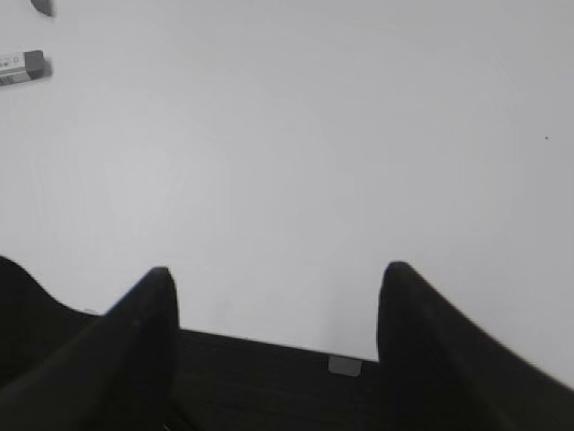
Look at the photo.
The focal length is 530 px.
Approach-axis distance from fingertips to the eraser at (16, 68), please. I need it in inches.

9.5 in along the approach axis.

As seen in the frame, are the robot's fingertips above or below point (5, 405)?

In the frame, the robot's fingertips are above point (5, 405).

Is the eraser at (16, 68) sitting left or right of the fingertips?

The answer is left.

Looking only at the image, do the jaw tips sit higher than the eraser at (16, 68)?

No.

